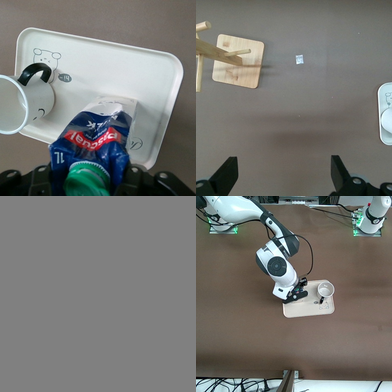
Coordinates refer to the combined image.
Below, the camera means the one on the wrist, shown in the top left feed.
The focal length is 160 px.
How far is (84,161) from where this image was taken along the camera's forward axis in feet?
0.351

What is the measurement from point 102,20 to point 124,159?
0.793 ft

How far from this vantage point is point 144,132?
0.287 meters

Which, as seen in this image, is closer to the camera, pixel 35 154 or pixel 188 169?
pixel 188 169

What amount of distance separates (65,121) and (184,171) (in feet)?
0.801

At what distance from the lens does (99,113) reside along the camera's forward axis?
0.166 meters

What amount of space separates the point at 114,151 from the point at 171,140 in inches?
8.34

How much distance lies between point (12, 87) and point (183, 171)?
1.171 ft

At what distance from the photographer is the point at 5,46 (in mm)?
332

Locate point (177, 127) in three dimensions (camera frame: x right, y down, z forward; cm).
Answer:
(14.1, 5.3, 27.2)

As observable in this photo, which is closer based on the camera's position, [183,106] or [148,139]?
[183,106]

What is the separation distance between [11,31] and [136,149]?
0.339 m

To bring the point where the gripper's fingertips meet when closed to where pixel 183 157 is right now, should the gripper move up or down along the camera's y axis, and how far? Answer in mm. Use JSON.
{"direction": "down", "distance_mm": 47}

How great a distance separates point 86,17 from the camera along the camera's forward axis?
0.279 meters

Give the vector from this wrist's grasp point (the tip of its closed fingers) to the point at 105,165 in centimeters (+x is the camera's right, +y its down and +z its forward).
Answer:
(0.9, -1.4, -5.7)

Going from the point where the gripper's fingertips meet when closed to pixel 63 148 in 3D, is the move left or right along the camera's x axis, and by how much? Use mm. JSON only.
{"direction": "left", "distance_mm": 20}

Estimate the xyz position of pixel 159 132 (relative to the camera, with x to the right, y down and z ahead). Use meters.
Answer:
(0.111, 0.061, 0.278)

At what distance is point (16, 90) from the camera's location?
32.1 centimetres

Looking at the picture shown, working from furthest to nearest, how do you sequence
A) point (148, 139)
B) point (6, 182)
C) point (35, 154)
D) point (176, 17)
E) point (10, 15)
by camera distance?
1. point (35, 154)
2. point (10, 15)
3. point (148, 139)
4. point (176, 17)
5. point (6, 182)

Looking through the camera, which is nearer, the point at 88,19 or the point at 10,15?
the point at 88,19

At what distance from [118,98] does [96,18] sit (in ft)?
0.476

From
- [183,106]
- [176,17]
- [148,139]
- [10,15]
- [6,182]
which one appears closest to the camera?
[6,182]

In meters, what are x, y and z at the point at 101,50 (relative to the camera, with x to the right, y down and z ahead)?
(0.006, -0.085, 0.281)

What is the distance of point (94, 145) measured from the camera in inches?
4.82

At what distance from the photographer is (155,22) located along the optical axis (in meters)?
0.252

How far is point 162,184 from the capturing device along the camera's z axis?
0.099m

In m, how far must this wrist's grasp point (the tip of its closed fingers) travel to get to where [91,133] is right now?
0.042
